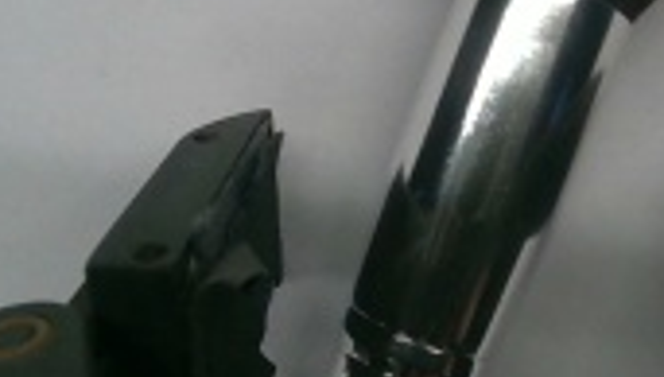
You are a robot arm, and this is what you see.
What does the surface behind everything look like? A plain, pale grey surface
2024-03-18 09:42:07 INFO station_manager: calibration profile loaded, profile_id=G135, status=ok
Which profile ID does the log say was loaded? The log says profile G135 was loaded.
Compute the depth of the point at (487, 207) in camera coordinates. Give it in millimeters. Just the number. 88
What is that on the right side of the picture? A shiny, dark metallic cylinder
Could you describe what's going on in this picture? A dark, angular gripper-like part with small round recesses reaches in from the lower left. Near it, a glossy cylindrical object lies at a slant against a plain pale grey background. The picture is rather dim and blurry.
